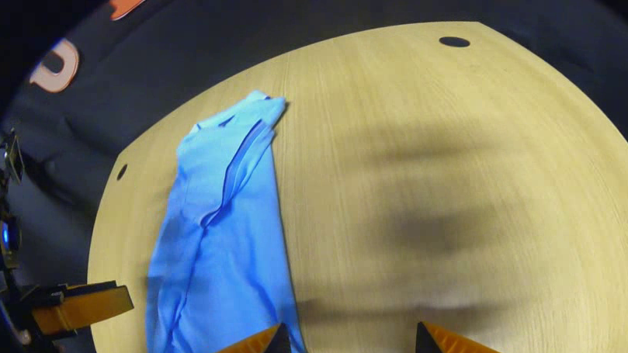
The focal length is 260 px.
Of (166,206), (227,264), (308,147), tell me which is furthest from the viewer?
(166,206)

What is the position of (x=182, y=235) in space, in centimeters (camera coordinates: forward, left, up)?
(26.1, 16.0, -7.1)

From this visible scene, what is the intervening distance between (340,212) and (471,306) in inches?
5.58

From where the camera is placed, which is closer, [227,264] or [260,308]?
[260,308]

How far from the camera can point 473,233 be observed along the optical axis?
0.16m

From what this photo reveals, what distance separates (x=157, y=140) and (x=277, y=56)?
35.8 cm

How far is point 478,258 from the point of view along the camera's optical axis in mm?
146

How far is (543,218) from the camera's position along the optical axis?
0.449 feet

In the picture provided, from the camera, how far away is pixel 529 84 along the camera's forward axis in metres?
0.22

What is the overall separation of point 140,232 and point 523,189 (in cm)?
53.3

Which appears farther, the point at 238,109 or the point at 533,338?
the point at 238,109

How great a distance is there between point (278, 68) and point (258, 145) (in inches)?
10.20

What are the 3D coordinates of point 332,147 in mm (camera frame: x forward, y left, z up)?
(267, -19, 35)

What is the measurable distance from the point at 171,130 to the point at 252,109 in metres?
0.29

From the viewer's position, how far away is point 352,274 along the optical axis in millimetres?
180

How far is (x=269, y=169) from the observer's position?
0.28m

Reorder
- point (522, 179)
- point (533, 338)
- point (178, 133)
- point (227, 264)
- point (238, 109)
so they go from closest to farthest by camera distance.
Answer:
point (533, 338)
point (522, 179)
point (227, 264)
point (238, 109)
point (178, 133)

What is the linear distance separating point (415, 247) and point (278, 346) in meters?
0.13

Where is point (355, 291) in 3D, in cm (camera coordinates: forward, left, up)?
(17.1, -3.1, -10.0)

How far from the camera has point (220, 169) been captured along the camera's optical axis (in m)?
0.29

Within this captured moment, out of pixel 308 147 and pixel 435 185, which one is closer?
pixel 435 185

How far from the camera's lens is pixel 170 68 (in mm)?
452

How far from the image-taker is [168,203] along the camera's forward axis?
330 mm
